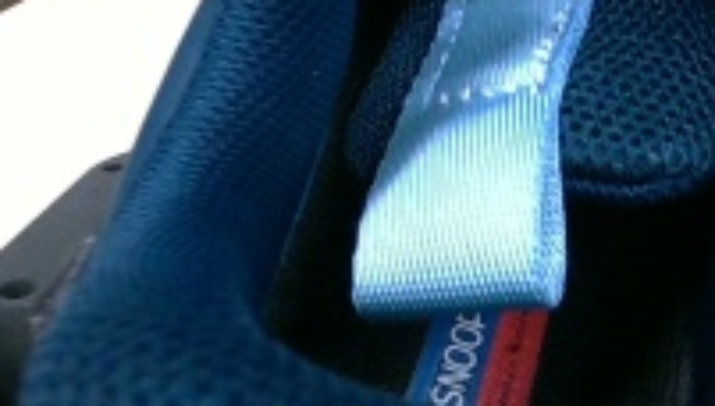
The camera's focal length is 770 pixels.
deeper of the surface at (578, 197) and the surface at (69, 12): the surface at (69, 12)
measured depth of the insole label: 7 cm
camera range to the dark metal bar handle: no dark metal bar handle in view
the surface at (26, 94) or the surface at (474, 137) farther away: the surface at (26, 94)
